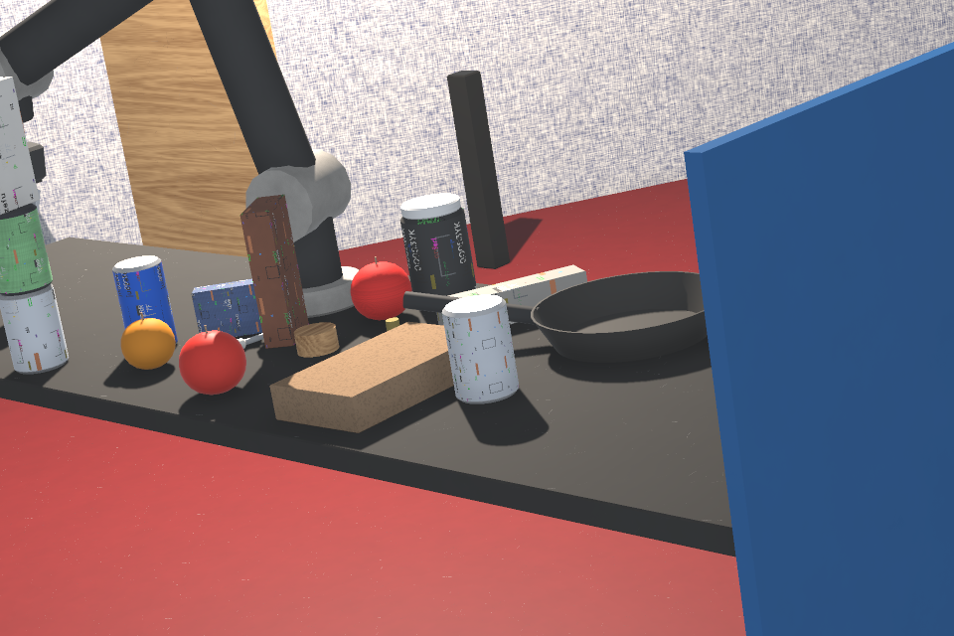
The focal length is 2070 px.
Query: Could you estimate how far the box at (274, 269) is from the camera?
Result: It's about 2.68m away.
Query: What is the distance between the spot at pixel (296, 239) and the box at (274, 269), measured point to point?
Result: approx 0.13m
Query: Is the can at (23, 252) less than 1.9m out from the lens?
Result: no
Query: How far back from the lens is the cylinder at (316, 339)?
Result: 2.64m or so.
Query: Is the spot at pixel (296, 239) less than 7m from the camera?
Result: yes
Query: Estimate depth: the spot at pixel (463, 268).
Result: Somewhere near 2.78m.
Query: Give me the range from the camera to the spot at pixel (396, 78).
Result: 5.80m from the camera.
